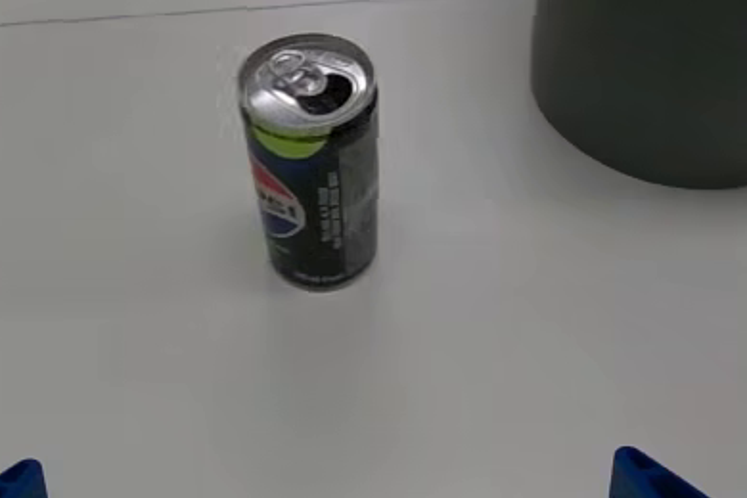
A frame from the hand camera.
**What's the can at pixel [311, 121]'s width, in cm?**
5 cm.

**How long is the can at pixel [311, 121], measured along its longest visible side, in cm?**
11 cm.

